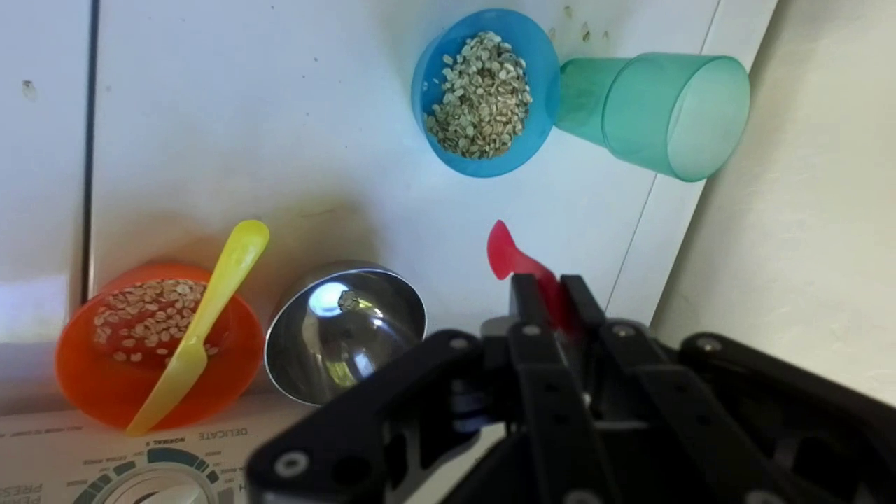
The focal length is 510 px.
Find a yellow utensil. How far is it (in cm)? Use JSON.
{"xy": [247, 242], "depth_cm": 31.4}
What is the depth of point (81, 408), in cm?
31.9
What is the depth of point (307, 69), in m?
0.35
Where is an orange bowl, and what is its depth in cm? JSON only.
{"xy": [107, 386], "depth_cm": 34.4}
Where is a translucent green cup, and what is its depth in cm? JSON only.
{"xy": [654, 106], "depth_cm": 34.3}
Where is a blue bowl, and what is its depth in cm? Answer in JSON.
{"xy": [521, 32], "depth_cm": 39.2}
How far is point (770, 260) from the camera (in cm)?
60.3
